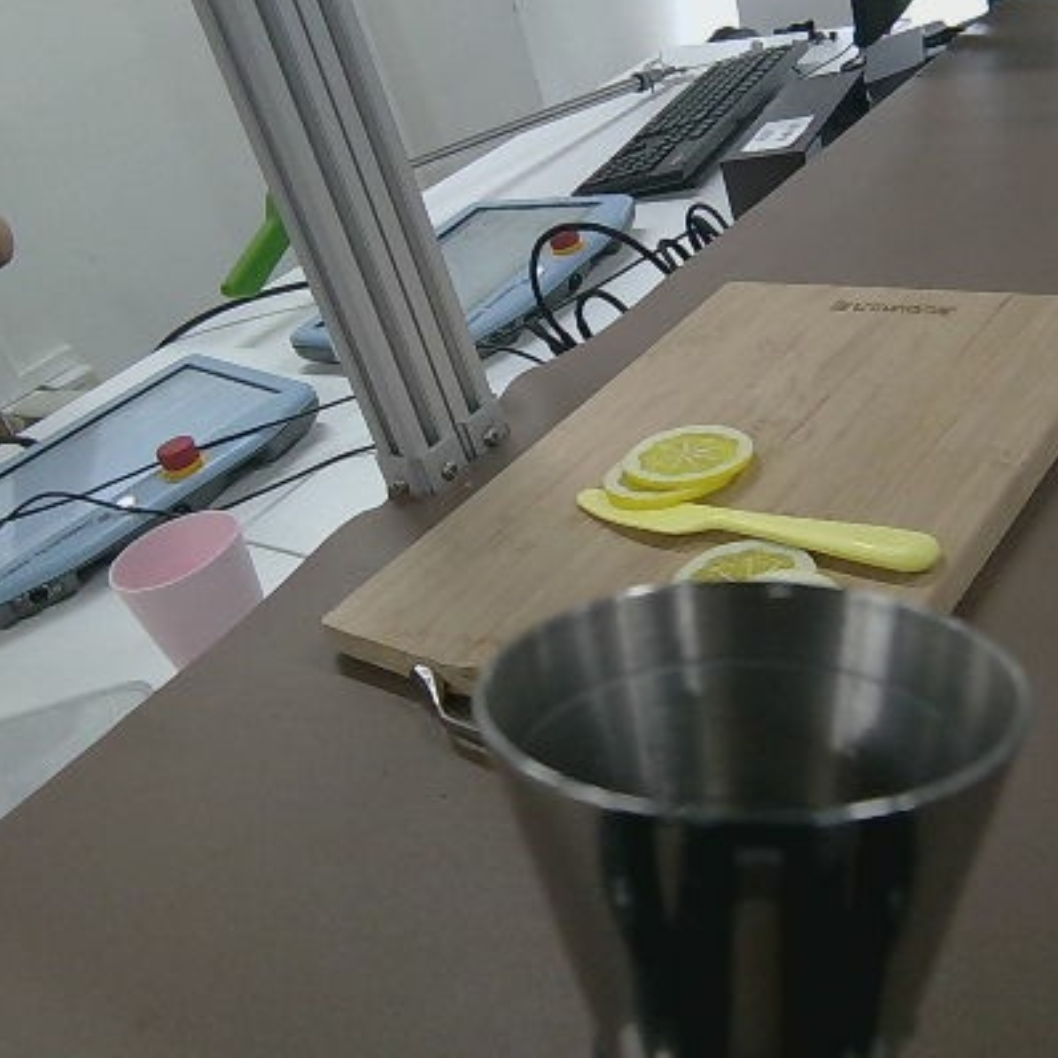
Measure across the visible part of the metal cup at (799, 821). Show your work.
Actual span: about 3.8 cm
Edges: (519, 821), (984, 821)
Span in the image = 984 - 519 = 465 px
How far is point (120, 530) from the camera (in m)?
0.869
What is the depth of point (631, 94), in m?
1.646
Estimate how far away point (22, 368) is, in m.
2.381
